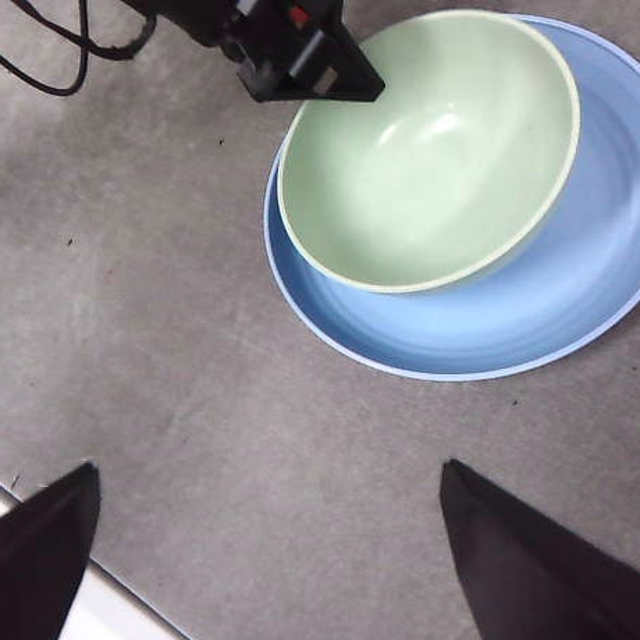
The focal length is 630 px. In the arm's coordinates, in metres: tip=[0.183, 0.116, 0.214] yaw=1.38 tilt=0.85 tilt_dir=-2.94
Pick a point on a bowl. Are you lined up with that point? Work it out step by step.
Bowl: at (426, 155)
Spot straight below the gripper: (435, 548)
Gap right in the image ≈ 0.016 m
Gap up in the image ≈ 0.205 m
Image right, in the arm's axes = (cos(yaw), sin(yaw)) = (cos(1.38), sin(1.38)) = (0.190, 0.982)
Image up, in the arm's axes = (-sin(yaw), cos(yaw)) = (-0.982, 0.190)
Move = gap right × image right + gap up × image up = 0.016 × (0.190, 0.982) + 0.205 × (-0.982, 0.190) = (-0.198, 0.055) m
New position = tip + move = (0.183, 0.116) + (-0.198, 0.055) = (-0.015, 0.171) m
Length of the move = √((-0.198)² + 0.055²) = 0.205 m
Lined up (within 0.02 m)? 0.205 ≥ 0.02, so no
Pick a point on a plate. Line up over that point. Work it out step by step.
Plate: at (565, 292)
Spot straight below the gripper: (435, 548)
Gap right in the image ≈ 0.073 m
Gap up in the image ≈ 0.115 m
Image right, in the arm's axes = (cos(yaw), sin(yaw)) = (cos(1.38), sin(1.38)) = (0.190, 0.982)
Image up, in the arm's axes = (-sin(yaw), cos(yaw)) = (-0.982, 0.190)
Move = gap right × image right + gap up × image up = 0.073 × (0.190, 0.982) + 0.115 × (-0.982, 0.190) = (-0.099, 0.094) m
New position = tip + move = (0.183, 0.116) + (-0.099, 0.094) = (0.084, 0.210) m
Length of the move = √((-0.099)² + 0.094²) = 0.137 m
Lined up already (within 0.02 m)? 0.137 ≥ 0.02, so no
